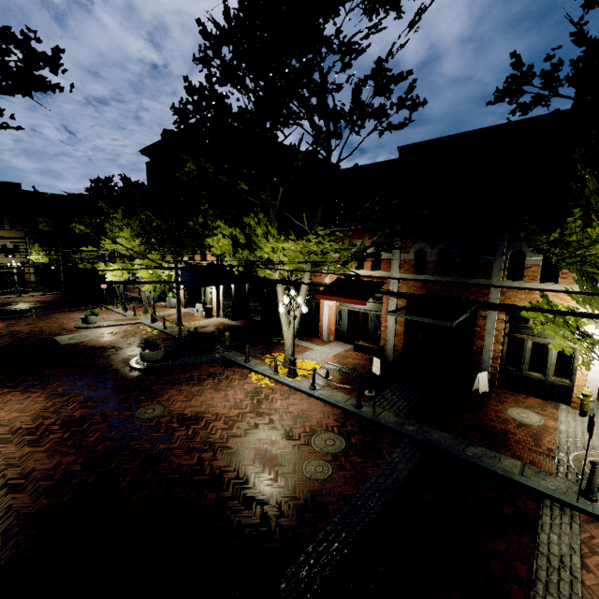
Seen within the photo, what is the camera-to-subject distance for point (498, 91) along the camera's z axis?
670 cm

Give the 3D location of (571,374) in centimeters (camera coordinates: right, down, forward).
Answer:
(943, 261, 1039)

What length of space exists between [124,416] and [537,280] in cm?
1480

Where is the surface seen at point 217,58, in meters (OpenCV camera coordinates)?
(-2.81, -8.26, 10.27)

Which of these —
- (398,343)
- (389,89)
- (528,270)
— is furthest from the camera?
(398,343)

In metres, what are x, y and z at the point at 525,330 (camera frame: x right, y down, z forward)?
(8.39, 1.16, 11.12)

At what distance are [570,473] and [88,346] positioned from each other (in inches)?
803

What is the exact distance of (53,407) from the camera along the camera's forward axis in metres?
10.2

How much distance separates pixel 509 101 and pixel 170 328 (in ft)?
64.7

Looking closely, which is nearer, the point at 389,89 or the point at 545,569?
the point at 545,569

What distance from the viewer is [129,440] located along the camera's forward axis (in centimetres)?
854

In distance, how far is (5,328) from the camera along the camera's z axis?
1986 centimetres

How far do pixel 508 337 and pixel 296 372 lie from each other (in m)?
8.39

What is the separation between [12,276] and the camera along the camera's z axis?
34.5 m

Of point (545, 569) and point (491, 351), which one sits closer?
point (545, 569)

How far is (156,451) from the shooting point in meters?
8.08

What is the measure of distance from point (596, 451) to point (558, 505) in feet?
9.58

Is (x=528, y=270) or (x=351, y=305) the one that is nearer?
(x=528, y=270)

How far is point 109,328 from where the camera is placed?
20234 millimetres

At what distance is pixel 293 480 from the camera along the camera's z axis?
281 inches

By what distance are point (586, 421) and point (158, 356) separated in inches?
644

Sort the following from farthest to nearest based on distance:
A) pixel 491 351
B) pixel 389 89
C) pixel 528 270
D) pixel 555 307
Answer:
pixel 491 351, pixel 528 270, pixel 389 89, pixel 555 307

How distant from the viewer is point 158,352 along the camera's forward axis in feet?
45.6
